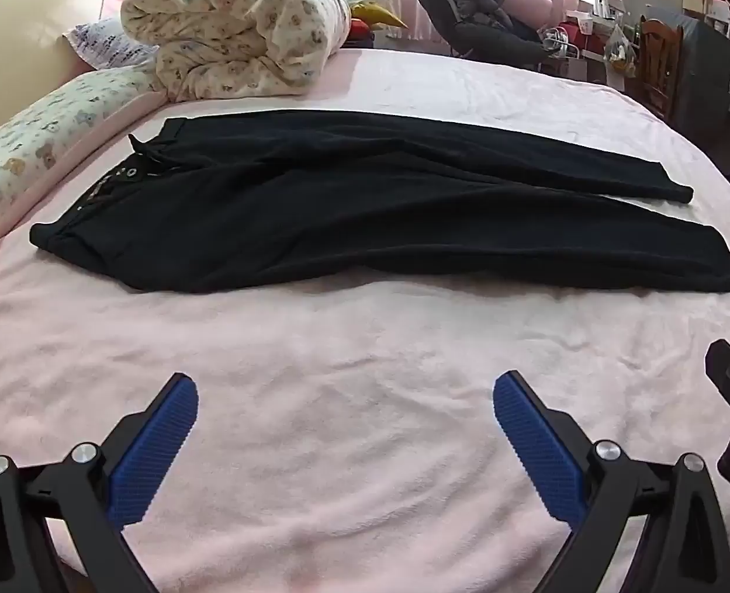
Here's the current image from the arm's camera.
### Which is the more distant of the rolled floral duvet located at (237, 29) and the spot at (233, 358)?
the rolled floral duvet located at (237, 29)

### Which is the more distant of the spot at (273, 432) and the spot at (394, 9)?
the spot at (394, 9)

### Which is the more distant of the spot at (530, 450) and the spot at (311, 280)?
the spot at (311, 280)

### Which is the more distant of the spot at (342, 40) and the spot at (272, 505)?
the spot at (342, 40)

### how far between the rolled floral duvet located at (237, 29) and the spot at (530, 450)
884 mm

